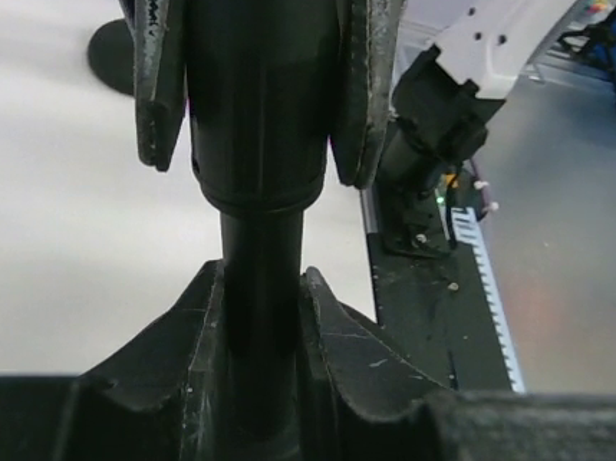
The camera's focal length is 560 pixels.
Query: i need the depth for the point at (544, 137)
Reply in plain English.
Result: 29.6 inches, roughly.
Query: I want to know how far the point at (422, 111) is from the camera. Reply in plain English.
Result: Around 19.7 inches.
Query: Tell me the distance between the point at (544, 137) and the point at (193, 354). Reply in plain English.
Result: It's about 29.6 inches.
Query: depth of the point at (193, 354)
Reply in plain English.
Result: Looks like 3.5 inches.
Query: Has the point at (81, 322) got more than 7 inches of space between it and the camera?
Result: Yes.
Query: Let me know how far beyond the point at (178, 319) the point at (86, 266) sits along the viewing direction. Reply in plain English.
Result: 12.8 inches.
